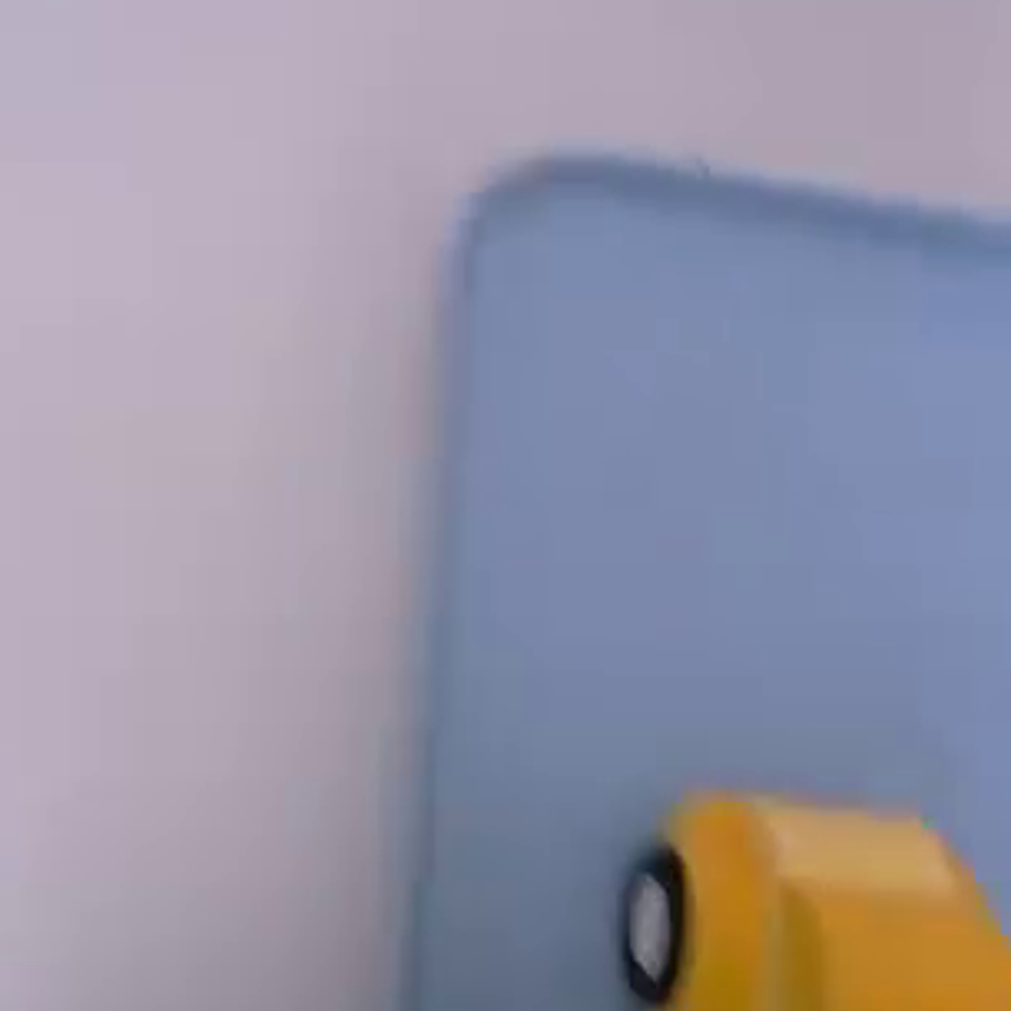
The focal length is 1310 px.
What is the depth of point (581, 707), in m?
0.26
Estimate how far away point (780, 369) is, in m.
0.30
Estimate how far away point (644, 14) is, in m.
0.34
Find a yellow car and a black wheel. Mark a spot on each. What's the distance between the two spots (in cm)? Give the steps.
Yellow car: at (823, 969), depth ≈ 19.5 cm
Black wheel: at (651, 906), depth ≈ 24.0 cm
Difference across the image ≈ 1.8 cm
Depth difference = 24.0 - 19.5 = 4.5 cm
Total distance = √(difference across the image² + depth difference²) = √(1.8² + 4.5²) = 4.8 cm
